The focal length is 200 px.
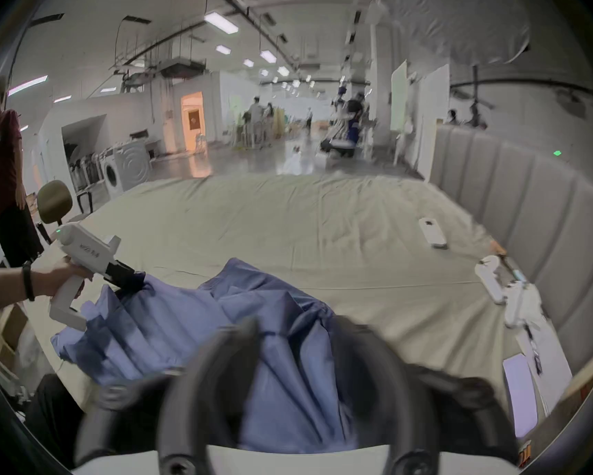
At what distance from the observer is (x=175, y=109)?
5582 mm

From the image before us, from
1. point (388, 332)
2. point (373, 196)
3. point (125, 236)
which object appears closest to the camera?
point (388, 332)

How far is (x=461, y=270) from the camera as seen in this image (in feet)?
1.154

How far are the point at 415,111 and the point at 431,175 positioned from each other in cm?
303.1

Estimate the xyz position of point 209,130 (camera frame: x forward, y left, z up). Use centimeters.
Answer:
(612.1, 323.1, 395.5)

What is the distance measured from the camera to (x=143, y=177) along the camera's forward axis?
2180mm

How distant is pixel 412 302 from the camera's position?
0.304 meters

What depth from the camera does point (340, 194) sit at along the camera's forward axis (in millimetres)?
728

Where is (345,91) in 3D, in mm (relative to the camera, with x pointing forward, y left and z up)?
(3139, -976, 2919)

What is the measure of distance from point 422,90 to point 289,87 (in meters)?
5.310

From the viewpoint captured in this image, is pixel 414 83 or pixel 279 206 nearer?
pixel 279 206

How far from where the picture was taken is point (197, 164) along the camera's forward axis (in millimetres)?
4029

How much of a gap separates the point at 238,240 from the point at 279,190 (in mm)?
369

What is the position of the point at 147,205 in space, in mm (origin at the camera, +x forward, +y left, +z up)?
(730, 692, 146)

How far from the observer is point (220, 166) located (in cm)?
361.6

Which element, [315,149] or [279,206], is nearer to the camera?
[279,206]

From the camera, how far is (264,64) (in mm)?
5325

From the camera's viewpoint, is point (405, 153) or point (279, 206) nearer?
point (279, 206)

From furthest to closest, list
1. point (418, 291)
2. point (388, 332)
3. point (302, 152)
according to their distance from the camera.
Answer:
1. point (302, 152)
2. point (418, 291)
3. point (388, 332)

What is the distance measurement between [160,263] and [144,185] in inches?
41.00

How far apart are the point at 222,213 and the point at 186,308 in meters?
0.394

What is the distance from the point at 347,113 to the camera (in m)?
3.247

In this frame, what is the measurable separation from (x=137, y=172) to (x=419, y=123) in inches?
178.01
